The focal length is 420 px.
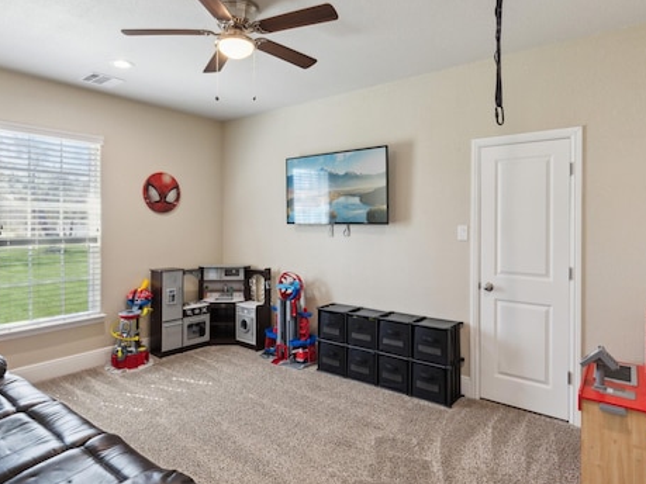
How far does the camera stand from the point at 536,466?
256 cm

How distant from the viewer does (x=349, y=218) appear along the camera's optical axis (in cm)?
411

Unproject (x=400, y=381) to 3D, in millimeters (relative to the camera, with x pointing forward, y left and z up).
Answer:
(3610, -649, -1183)

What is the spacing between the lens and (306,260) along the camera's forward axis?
15.2 ft

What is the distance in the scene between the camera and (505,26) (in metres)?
2.80

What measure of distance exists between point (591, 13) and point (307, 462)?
3.28 meters

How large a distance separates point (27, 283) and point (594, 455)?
4.38m

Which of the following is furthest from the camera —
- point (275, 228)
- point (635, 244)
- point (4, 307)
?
point (275, 228)

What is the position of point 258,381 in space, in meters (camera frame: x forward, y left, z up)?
(3.79, 0.59, -1.26)

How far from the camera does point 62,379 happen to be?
377 centimetres

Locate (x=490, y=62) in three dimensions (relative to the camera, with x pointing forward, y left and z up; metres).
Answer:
(3.35, -1.34, 1.44)

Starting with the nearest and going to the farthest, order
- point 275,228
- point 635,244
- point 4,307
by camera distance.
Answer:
point 635,244, point 4,307, point 275,228

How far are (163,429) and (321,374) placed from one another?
1.55 m

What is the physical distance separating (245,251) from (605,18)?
4.04 m

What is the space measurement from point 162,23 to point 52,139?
1.90 metres

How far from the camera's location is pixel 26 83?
11.7ft

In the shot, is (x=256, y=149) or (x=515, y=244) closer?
(x=515, y=244)

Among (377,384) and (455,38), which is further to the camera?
(377,384)

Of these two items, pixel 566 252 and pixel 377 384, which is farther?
pixel 377 384

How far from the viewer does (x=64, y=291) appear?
12.8 ft

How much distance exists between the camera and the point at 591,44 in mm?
2948

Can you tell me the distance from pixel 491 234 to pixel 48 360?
408 centimetres

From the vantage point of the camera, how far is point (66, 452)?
5.77ft
